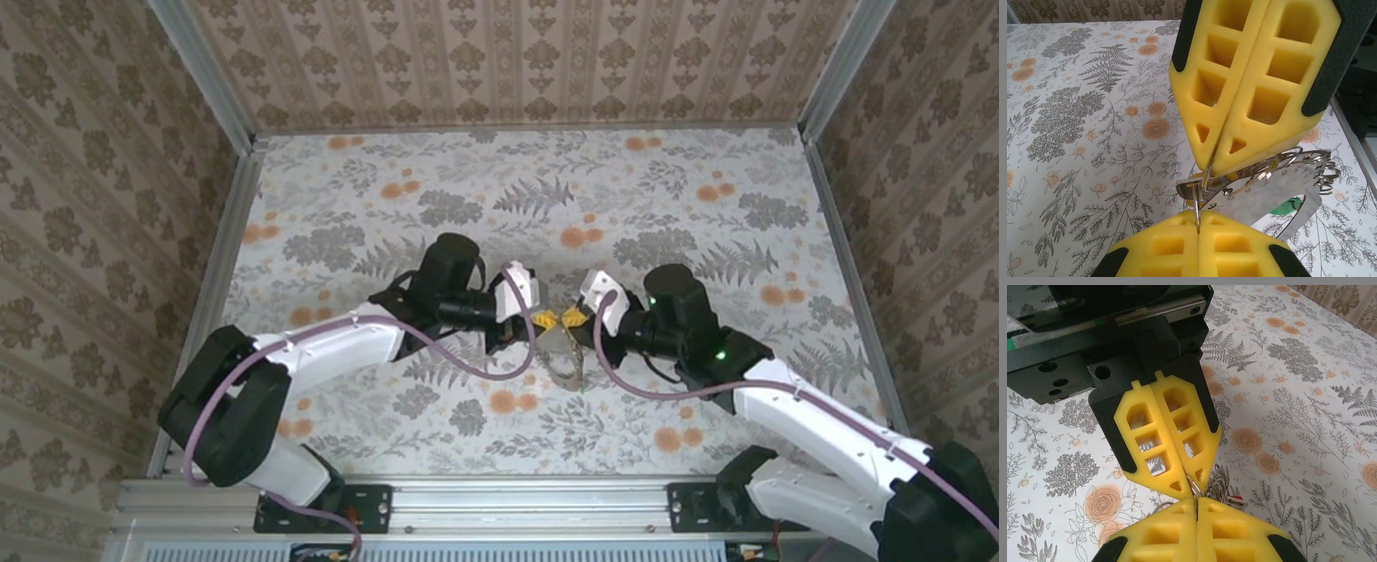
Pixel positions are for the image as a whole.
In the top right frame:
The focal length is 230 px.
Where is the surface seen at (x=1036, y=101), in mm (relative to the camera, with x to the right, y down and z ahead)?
(-260, -61, 369)

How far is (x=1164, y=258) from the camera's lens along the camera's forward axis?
59 mm

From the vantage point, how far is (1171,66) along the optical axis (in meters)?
0.077

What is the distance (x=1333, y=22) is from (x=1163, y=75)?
35.9 cm

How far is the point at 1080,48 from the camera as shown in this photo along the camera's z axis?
0.472 m

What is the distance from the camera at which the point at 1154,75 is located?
0.398 m

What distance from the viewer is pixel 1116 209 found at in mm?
247

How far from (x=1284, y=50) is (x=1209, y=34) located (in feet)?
0.077

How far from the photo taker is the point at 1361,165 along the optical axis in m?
0.267

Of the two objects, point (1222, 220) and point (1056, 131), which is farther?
point (1056, 131)

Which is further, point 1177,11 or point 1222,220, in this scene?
point 1177,11

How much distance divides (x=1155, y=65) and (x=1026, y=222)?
0.308m

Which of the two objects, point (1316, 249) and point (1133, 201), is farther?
point (1133, 201)

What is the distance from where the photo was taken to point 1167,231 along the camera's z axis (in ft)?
0.240

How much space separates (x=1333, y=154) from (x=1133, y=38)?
439 mm

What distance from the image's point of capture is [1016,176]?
280mm

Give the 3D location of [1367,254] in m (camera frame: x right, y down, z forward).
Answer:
(0.161, 0.108, 0.208)

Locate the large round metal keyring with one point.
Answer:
[1197, 202]
